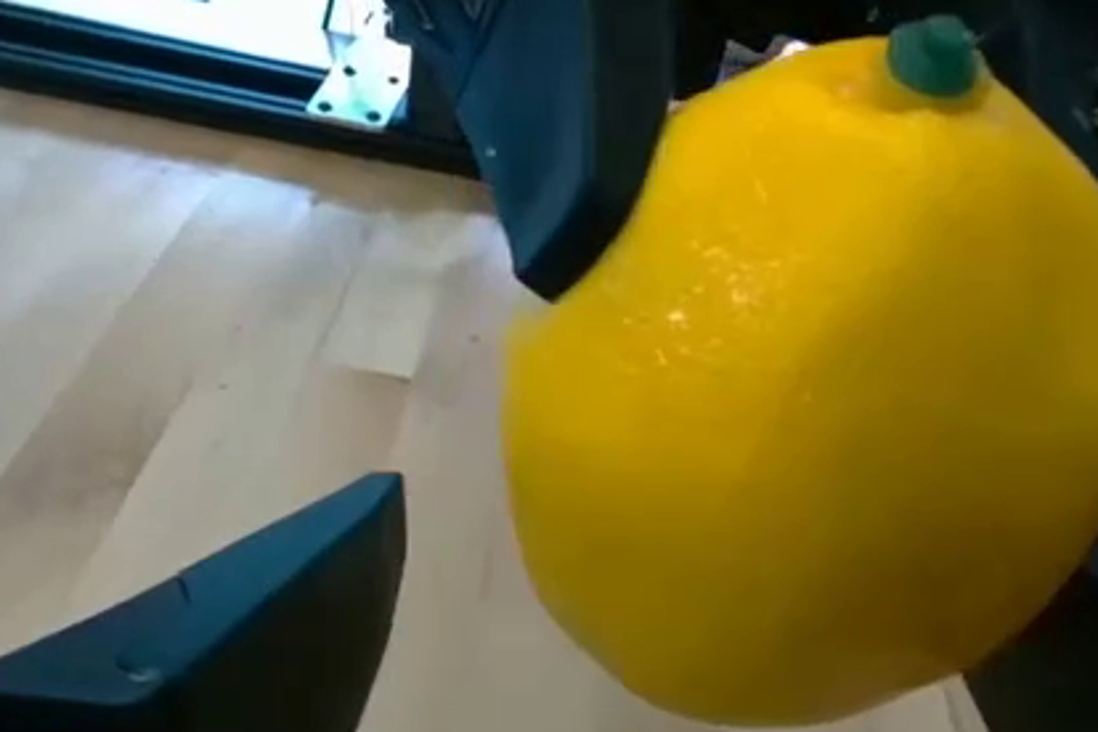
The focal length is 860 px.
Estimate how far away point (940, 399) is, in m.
0.06
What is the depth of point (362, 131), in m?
0.54
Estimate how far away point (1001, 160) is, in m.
0.06
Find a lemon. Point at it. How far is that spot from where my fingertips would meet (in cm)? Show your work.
Where the fingertips would meet: pixel (668, 517), depth ≈ 11.0 cm
Lemon: pixel (826, 385), depth ≈ 6.1 cm
Forward = object depth - fingertip depth = 6.1 - 11.0 = -4.9 cm
Right of the fingertips ≈ 0.7 cm
Down from the fingertips ≈ -1.8 cm
Straight-line distance = √(forward² + right² + down²) = √((-4.9)² + 0.7² + (-1.8)²) = 5.3 cm
